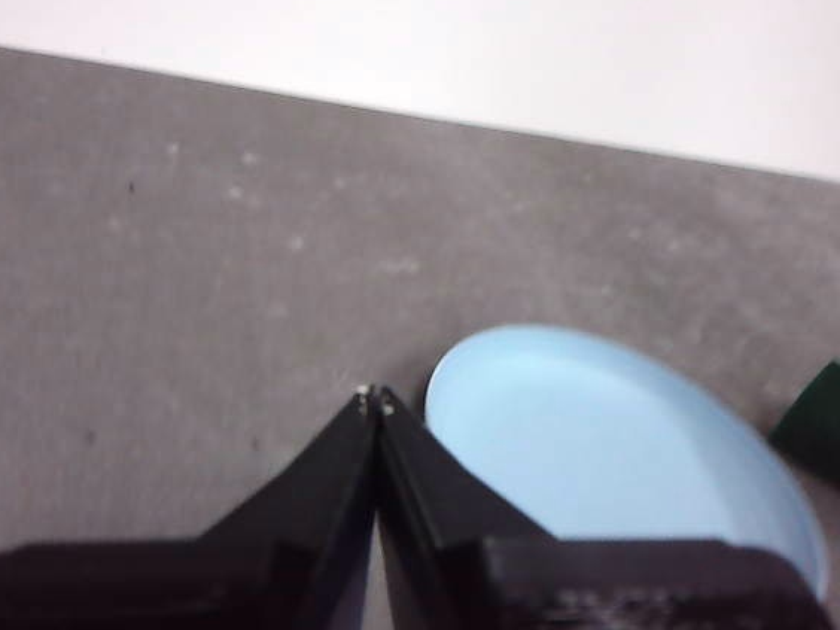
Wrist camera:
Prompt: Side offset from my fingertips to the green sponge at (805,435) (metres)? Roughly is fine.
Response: It comes to 0.26 metres right.

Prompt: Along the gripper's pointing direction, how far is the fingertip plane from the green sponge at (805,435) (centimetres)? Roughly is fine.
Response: 24 centimetres from the fingertips.

